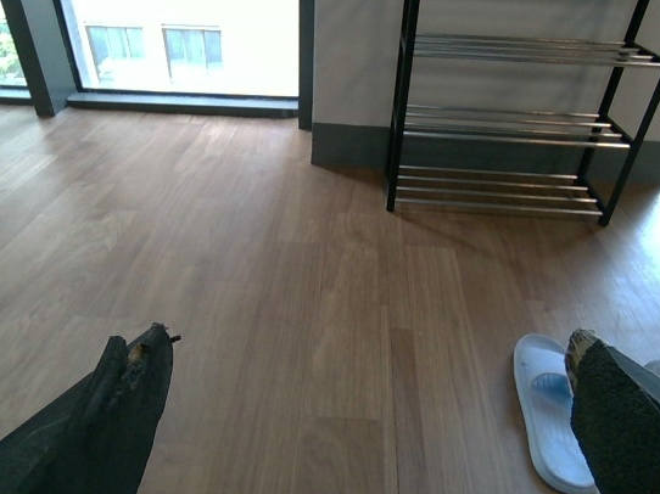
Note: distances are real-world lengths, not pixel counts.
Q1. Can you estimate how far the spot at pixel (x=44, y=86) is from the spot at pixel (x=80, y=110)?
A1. about 5.6 inches

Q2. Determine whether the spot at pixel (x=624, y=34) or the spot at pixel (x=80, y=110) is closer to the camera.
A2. the spot at pixel (x=624, y=34)

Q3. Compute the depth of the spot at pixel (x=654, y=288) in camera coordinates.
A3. about 34.7 inches

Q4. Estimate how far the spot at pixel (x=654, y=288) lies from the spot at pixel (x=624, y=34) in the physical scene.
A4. about 22.5 inches

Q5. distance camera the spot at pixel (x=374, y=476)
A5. about 23.3 inches

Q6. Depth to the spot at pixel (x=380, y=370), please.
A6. about 28.3 inches

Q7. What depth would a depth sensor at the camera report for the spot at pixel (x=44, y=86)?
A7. about 63.0 inches

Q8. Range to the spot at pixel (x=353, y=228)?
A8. about 40.8 inches

